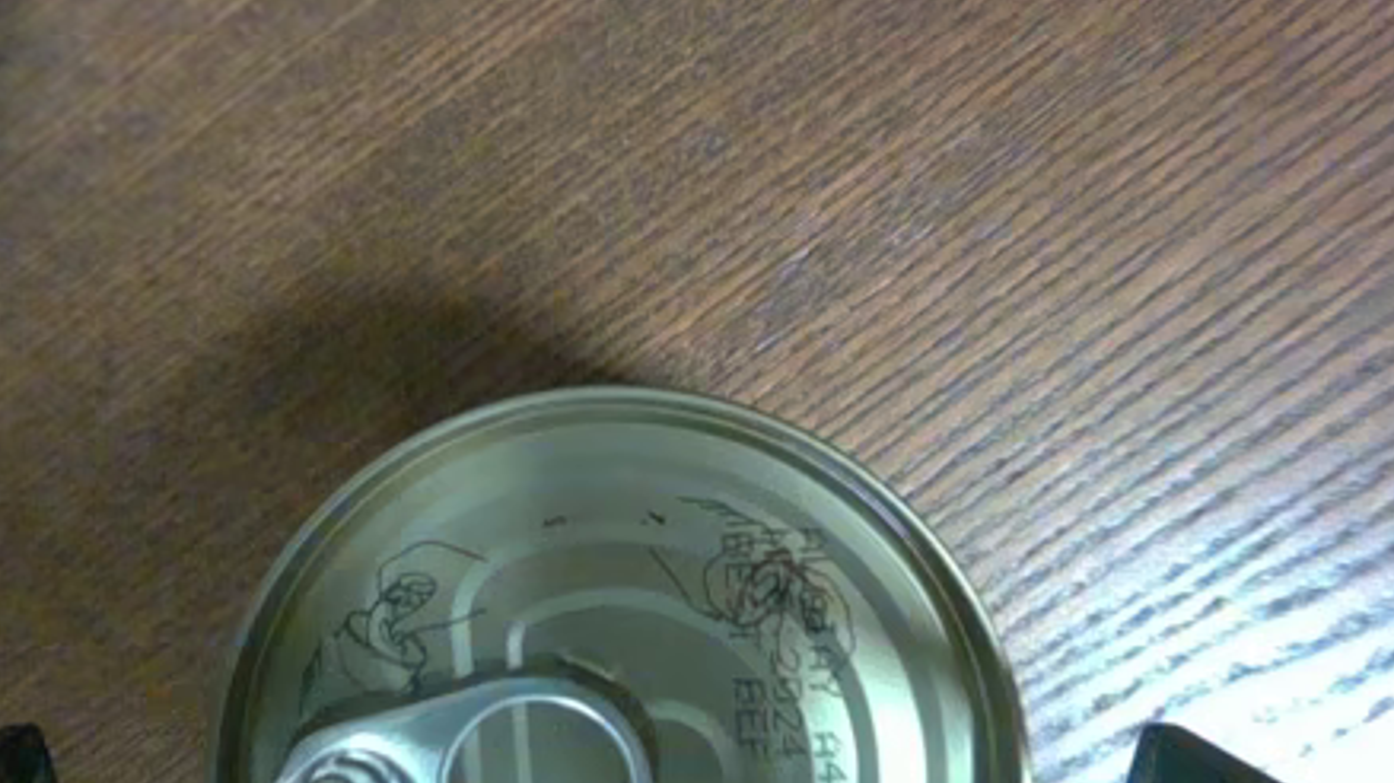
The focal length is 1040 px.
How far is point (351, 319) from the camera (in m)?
0.13
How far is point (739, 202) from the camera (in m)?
0.13
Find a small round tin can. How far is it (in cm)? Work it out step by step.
Pixel: (622, 720)
Endpoints: (230, 682), (1010, 682)
Span in pixels = 1010 - 230 = 780 px
Physical span: about 7.3 cm
Depth = focal length * physical span / span in pixels = 1040 * 7.3 / 780 = 9.7 cm
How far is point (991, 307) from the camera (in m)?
0.13
